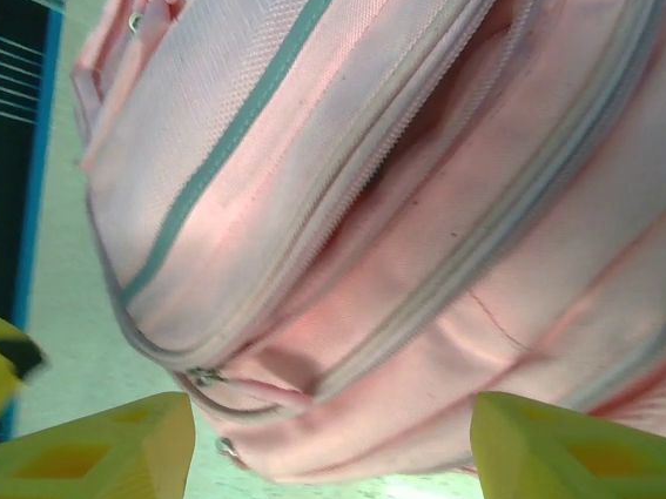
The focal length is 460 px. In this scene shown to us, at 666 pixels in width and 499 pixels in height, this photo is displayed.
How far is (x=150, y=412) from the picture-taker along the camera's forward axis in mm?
80

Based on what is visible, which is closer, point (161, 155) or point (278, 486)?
point (161, 155)

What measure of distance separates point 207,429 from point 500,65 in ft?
1.093

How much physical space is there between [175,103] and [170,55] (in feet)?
0.091

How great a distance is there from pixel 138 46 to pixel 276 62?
125mm

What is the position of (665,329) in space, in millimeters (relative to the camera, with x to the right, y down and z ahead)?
(96, 23, 133)

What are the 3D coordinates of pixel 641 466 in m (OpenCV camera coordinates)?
(0.044, 0.031, 0.066)

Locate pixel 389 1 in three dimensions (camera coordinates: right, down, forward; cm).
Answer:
(1.6, -7.1, 13.1)

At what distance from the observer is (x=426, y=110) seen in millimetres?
147

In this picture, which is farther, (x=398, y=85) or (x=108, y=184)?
(x=108, y=184)

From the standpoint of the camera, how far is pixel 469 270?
0.141 metres

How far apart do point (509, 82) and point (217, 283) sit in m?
0.117

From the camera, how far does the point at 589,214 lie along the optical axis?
132 mm

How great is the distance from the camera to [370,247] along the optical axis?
0.503 feet

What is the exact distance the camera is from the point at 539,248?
0.135m

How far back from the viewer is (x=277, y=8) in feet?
0.520

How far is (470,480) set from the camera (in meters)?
0.233

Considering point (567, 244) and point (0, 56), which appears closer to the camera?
point (567, 244)

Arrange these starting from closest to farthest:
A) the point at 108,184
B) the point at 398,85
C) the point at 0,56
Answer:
the point at 398,85 < the point at 108,184 < the point at 0,56

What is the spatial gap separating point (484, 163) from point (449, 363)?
0.214ft

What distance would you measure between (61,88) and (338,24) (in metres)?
0.641

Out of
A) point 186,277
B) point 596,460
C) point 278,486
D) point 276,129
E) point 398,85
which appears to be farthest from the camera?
point 278,486

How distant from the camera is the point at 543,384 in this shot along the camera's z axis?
0.470 feet
